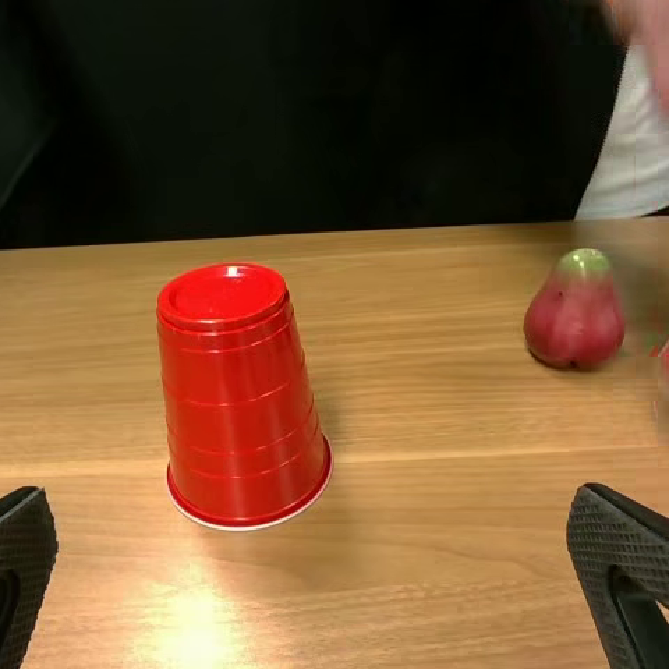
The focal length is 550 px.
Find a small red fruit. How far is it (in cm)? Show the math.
Position in the image: (576, 312)
Edge pixels: (563, 258), (581, 370)
Apparent size = √((581 - 563)² + (370 - 258)²) = 113 px
Physical size ≈ 7.7 cm
Depth = focal length × physical size / apparent size = 550 × 7.7 / 113 = 37.5 cm
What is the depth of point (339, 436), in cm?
33.5
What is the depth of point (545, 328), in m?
0.37
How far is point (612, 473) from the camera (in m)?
0.30
